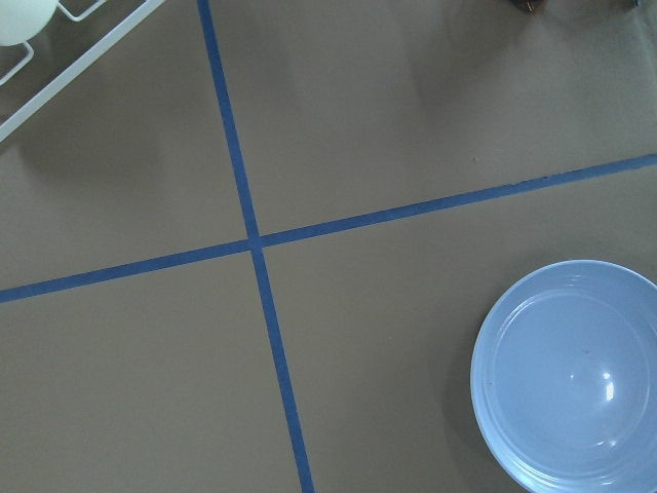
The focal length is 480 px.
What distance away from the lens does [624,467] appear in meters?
0.39

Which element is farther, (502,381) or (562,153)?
(562,153)

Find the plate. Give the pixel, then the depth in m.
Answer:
[570,375], 0.406 m

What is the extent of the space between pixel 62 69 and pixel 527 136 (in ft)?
1.32

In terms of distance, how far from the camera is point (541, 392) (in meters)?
0.41

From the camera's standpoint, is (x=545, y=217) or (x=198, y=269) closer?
(x=198, y=269)

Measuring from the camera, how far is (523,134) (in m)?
0.42

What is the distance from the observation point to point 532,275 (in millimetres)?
393

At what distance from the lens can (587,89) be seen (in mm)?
433

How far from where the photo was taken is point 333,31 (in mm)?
420

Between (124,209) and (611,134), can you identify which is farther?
(611,134)

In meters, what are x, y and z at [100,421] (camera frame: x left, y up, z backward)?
(0.181, -0.136, -0.378)

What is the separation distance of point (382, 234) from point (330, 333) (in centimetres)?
9.4

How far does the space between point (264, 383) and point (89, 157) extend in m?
0.23

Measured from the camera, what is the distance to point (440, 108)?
1.381 feet

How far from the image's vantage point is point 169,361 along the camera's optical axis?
385 mm

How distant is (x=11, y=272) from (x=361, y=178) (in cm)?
29.5

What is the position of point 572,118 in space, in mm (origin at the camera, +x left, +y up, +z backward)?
(-219, 118, -429)
